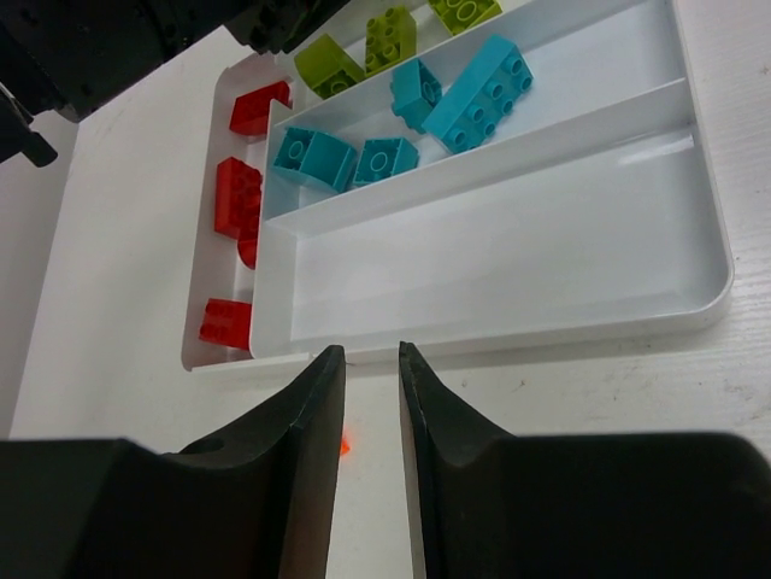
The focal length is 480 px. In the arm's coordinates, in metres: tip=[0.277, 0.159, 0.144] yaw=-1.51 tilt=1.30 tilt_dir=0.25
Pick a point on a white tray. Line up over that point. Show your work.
White tray: at (576, 228)
Going straight down, the gripper lands at: (520, 399)
Error right in the picture ≈ 0.043 m
Error up in the picture ≈ 0.081 m
Picture right, in the arm's axes = (cos(yaw), sin(yaw)) = (cos(-1.51), sin(-1.51)) = (0.061, -0.998)
Picture up, in the arm's axes = (-sin(yaw), cos(yaw)) = (0.998, 0.061)
Move = error right × picture right + error up × picture up = 0.043 × (0.061, -0.998) + 0.081 × (0.998, 0.061) = (0.083, -0.038) m
New position = tip + move = (0.277, 0.159) + (0.083, -0.038) = (0.360, 0.121) m
Length of the move = √(0.083² + (-0.038)²) = 0.091 m
Lined up before the move (within 0.02 m)? 0.091 ≥ 0.02, so no
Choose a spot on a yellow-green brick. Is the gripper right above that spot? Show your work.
Yellow-green brick: at (325, 65)
Going straight down, the gripper lands at: (520, 399)
Error right in the picture ≈ -0.091 m
Error up in the picture ≈ 0.233 m
Picture right, in the arm's axes = (cos(yaw), sin(yaw)) = (cos(-1.51), sin(-1.51)) = (0.061, -0.998)
Picture up, in the arm's axes = (-sin(yaw), cos(yaw)) = (0.998, 0.061)
Move = error right × picture right + error up × picture up = -0.091 × (0.061, -0.998) + 0.233 × (0.998, 0.061) = (0.227, 0.105) m
New position = tip + move = (0.277, 0.159) + (0.227, 0.105) = (0.504, 0.264) m
Length of the move = √(0.227² + 0.105²) = 0.250 m
Lined up (within 0.02 m)? 0.250 ≥ 0.02, so no
